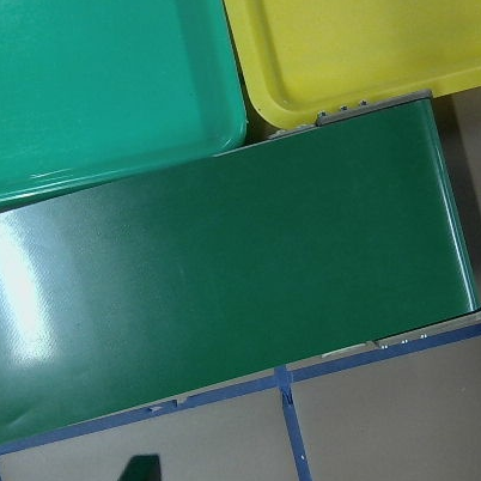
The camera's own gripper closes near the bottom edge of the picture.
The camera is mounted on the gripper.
Operator: Left or right: which way must the jaws travel to line up with the green tray near (87, 304)?
Robot: Left.
Operator: If we only count the gripper's forward direction, how far is the green tray near (87, 304) from the fingertips? No need to be exact.
Robot: 21 centimetres.
